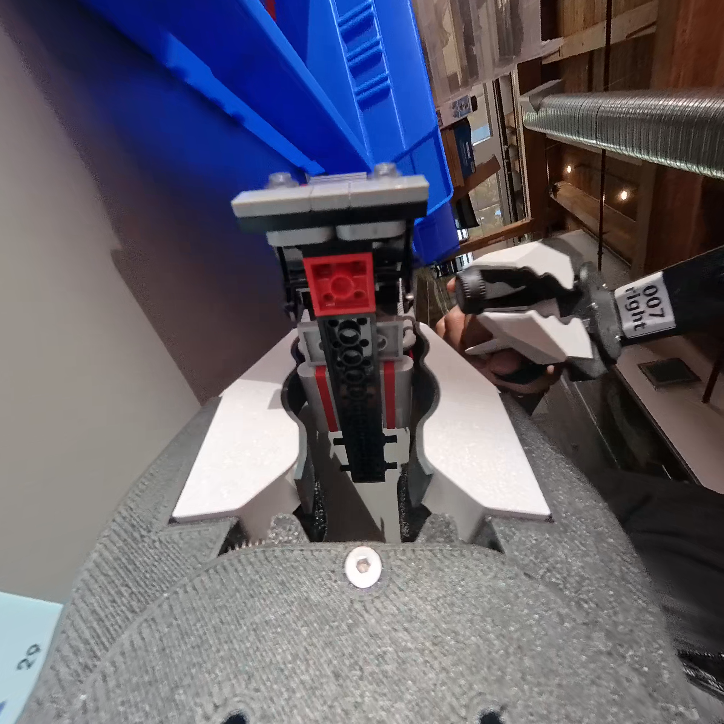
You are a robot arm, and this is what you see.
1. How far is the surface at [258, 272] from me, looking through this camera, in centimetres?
15.8 cm
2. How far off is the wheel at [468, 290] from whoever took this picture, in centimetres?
13.7 cm
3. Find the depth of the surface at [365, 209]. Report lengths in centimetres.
6.2 cm
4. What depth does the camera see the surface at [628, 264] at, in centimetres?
454.7 cm
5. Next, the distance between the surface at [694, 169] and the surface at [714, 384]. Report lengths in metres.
2.063 m
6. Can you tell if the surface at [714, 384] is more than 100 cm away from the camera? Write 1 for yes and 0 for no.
1
